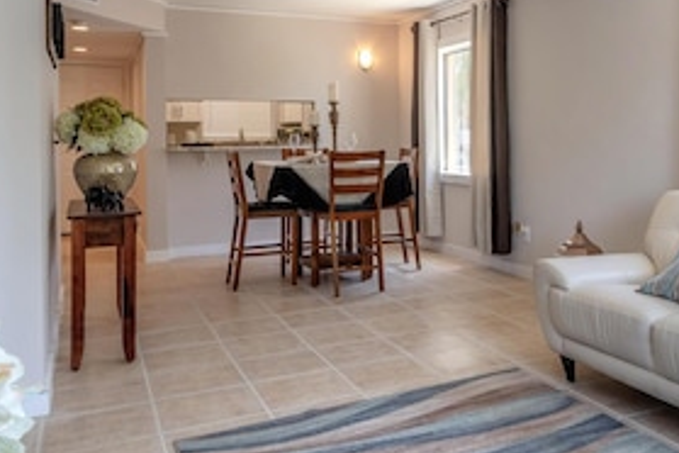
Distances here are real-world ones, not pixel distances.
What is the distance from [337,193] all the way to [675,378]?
3.17m

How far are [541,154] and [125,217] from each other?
113 inches

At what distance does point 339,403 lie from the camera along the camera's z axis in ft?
10.8

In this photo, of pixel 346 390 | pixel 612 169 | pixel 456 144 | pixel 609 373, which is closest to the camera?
pixel 609 373

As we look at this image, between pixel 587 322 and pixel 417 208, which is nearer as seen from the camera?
pixel 587 322

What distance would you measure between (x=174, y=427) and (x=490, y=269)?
3.39 metres

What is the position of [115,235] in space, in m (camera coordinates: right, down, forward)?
(-1.05, 0.02, 3.96)

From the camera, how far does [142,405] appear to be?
11.4 ft

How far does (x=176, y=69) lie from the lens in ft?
23.2

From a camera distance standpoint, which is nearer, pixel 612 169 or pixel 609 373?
pixel 609 373

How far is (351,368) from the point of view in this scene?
3.71 metres

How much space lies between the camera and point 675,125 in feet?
12.5

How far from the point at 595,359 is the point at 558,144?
2400mm

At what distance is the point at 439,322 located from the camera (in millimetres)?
4451

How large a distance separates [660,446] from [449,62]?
4.93 metres

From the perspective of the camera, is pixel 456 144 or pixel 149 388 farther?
pixel 456 144

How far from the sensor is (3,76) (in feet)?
10.8

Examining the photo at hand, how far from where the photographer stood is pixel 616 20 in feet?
13.9

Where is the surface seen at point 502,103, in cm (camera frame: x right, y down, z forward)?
(130, -97, 559)

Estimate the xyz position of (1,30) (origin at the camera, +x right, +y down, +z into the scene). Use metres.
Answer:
(-1.32, -0.81, 3.26)

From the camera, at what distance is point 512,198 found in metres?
5.67

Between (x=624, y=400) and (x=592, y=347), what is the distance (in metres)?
0.28

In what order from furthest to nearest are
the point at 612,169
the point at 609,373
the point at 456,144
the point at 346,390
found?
the point at 456,144
the point at 612,169
the point at 346,390
the point at 609,373
